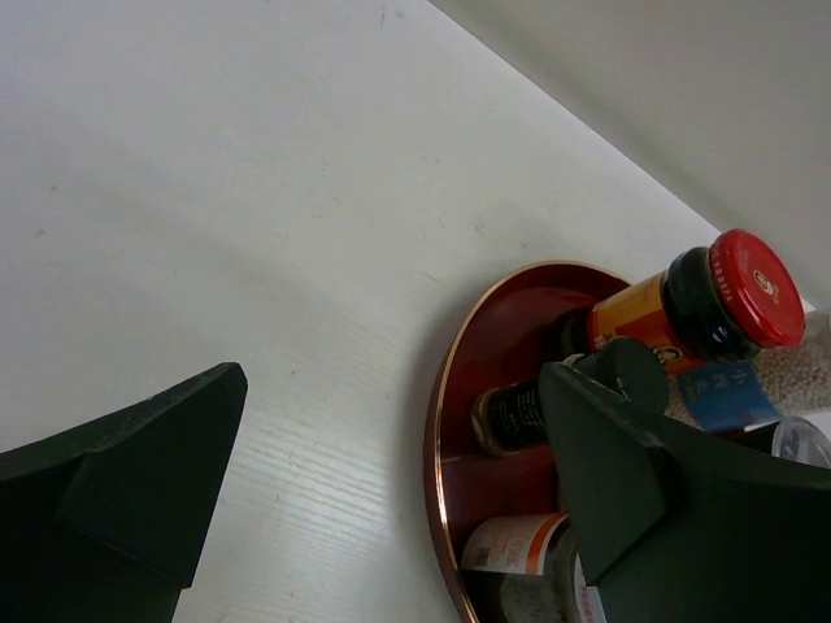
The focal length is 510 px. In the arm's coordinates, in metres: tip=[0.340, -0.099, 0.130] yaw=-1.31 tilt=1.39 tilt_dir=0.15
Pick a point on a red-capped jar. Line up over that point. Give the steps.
Red-capped jar: at (725, 304)
Spot straight below the gripper: (267, 451)
Offset right in the picture: about 0.175 m
Offset up in the picture: about 0.065 m
Picture right, in the arm's axes = (cos(yaw), sin(yaw)) = (cos(-1.31), sin(-1.31)) = (0.258, -0.966)
Picture up, in the arm's axes = (-sin(yaw), cos(yaw)) = (0.966, 0.258)
Move = offset right * picture right + offset up * picture up = 0.175 * (0.258, -0.966) + 0.065 * (0.966, 0.258) = (0.108, -0.152) m
New position = tip + move = (0.340, -0.099) + (0.108, -0.152) = (0.448, -0.251) m
Length of the move = sqrt(0.108^2 + (-0.152)^2) = 0.186 m
Lined up before the move (within 0.02 m)? 0.186 >= 0.02, so no
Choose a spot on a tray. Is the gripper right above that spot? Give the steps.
Tray: at (471, 487)
Spot straight below the gripper: (267, 451)
Offset right in the picture: about 0.117 m
Offset up in the picture: about -0.007 m
Picture right, in the arm's axes = (cos(yaw), sin(yaw)) = (cos(-1.31), sin(-1.31)) = (0.258, -0.966)
Picture up, in the arm's axes = (-sin(yaw), cos(yaw)) = (0.966, 0.258)
Move = offset right * picture right + offset up * picture up = 0.117 * (0.258, -0.966) + (-0.007) * (0.966, 0.258) = (0.023, -0.115) m
New position = tip + move = (0.340, -0.099) + (0.023, -0.115) = (0.363, -0.214) m
Length of the move = sqrt(0.023^2 + (-0.115)^2) = 0.117 m
Lined up (within 0.02 m)? 0.117 >= 0.02, so no
